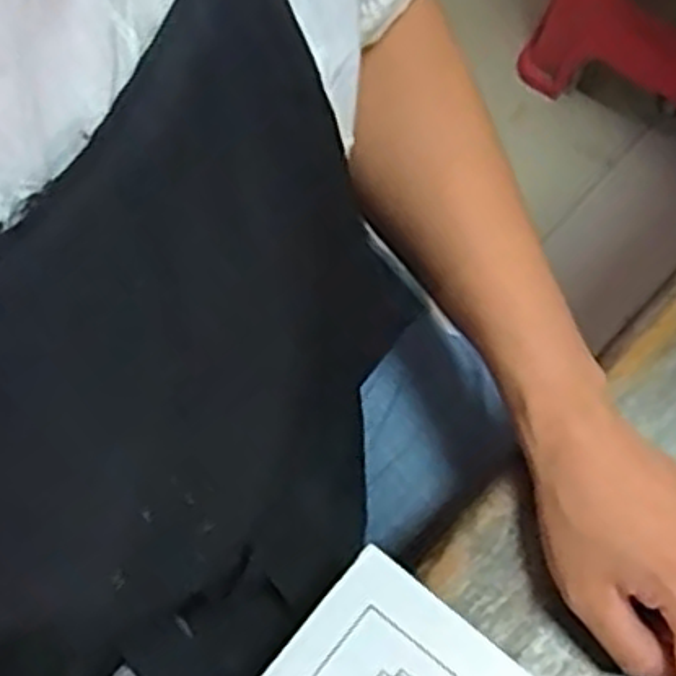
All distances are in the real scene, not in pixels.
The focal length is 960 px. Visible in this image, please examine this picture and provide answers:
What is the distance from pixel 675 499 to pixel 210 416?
0.191m

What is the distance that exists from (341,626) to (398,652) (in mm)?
27

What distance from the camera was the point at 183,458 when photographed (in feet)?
1.022

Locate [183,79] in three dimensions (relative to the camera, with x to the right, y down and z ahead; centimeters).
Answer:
(-3.8, -6.4, 24.5)

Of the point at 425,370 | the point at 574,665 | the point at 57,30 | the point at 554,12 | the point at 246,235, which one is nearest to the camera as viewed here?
the point at 57,30

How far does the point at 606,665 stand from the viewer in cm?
40.8

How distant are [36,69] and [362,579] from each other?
27.1 centimetres

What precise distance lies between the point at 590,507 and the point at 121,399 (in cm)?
20.2

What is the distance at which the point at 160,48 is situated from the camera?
239 mm

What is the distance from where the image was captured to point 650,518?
14.43 inches

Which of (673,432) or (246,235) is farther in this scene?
(673,432)

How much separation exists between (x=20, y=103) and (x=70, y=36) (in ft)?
0.062

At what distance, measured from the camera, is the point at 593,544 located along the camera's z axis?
377 mm

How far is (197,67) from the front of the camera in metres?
0.247

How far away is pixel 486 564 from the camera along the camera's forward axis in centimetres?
42.1

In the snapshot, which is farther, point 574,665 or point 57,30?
point 574,665

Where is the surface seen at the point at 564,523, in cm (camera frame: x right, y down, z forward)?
(9.4, 7.7, 38.7)

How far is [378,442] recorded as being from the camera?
0.507 metres

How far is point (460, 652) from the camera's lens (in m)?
0.403

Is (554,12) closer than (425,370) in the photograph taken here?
No

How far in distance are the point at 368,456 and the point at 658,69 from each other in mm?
824

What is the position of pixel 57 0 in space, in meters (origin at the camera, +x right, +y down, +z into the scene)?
(-0.060, -0.071, 0.212)

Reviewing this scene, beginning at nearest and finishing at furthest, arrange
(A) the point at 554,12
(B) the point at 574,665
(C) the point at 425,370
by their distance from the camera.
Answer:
1. (B) the point at 574,665
2. (C) the point at 425,370
3. (A) the point at 554,12
